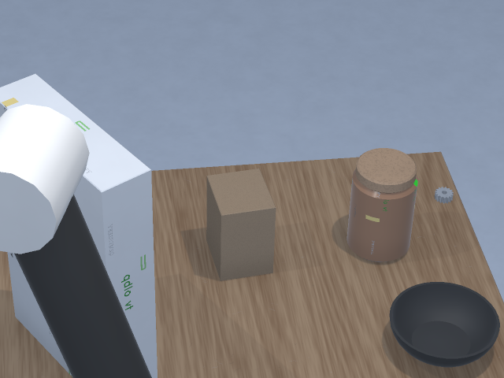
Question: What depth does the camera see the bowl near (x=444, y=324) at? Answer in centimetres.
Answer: 146 cm

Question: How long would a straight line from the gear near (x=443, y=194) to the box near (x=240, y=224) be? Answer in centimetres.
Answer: 30 cm

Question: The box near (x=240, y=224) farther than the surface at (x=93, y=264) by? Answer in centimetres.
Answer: 43 cm

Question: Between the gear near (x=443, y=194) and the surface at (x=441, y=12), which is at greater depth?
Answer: the surface at (x=441, y=12)

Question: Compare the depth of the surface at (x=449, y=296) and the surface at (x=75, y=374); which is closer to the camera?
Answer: the surface at (x=75, y=374)

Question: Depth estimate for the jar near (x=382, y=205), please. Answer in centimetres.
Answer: 148 cm

